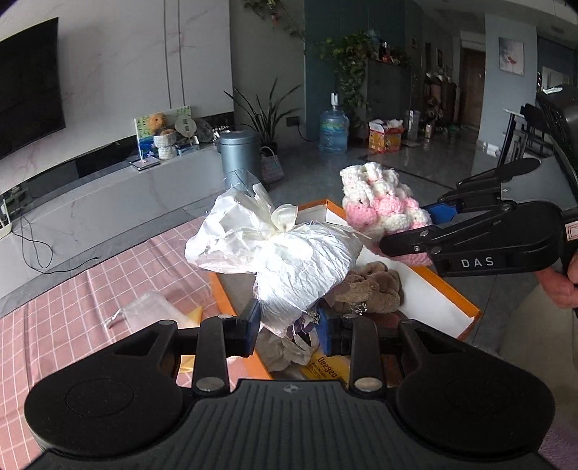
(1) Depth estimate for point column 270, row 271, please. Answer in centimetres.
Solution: Maybe 13.8 cm.
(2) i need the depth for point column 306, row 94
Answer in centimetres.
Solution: Somewhere near 214.2 cm.
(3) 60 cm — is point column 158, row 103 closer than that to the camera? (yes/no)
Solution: No
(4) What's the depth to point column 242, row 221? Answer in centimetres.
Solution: Estimated at 15.8 cm.
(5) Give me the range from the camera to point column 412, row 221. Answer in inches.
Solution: About 7.5 in from the camera.
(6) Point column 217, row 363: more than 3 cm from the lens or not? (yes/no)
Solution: Yes
